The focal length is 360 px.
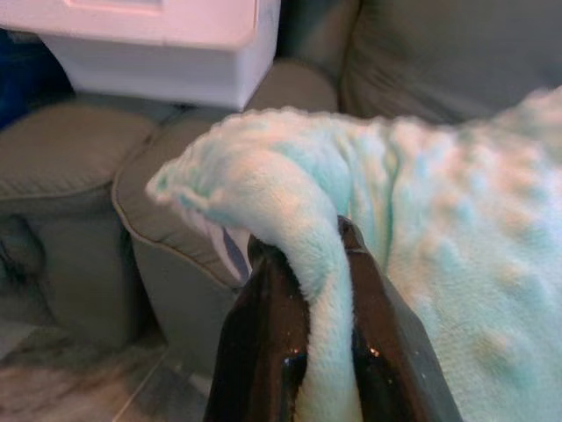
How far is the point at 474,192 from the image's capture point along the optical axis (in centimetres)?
12.0

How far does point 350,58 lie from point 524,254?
813mm

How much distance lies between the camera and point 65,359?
2.843ft

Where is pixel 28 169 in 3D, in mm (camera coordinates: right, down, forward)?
(-338, -54, 472)

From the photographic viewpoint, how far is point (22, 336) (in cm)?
88.8

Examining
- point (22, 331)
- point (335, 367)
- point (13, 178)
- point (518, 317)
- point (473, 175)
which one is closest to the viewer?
point (335, 367)

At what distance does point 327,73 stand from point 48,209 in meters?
0.660

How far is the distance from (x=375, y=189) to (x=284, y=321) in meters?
0.076

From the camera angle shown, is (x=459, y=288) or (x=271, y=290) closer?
(x=271, y=290)

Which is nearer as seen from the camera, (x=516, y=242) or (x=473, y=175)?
(x=516, y=242)

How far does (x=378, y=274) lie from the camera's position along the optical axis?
0.067 m

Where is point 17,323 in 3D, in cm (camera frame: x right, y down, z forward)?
(-59.8, 25.3, 80.1)

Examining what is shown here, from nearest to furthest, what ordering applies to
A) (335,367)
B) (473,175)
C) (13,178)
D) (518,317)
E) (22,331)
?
(335,367)
(518,317)
(473,175)
(13,178)
(22,331)

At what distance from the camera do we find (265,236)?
74 millimetres

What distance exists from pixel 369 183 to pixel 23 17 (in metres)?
0.572

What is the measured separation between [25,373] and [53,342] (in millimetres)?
79

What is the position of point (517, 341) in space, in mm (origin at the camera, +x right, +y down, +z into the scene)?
(53, 30, 81)

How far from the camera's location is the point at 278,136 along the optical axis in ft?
0.390

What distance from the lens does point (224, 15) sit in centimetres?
45.2

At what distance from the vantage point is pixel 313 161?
111mm

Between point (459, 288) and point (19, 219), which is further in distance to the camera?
point (19, 219)

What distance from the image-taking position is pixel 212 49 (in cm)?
48.0
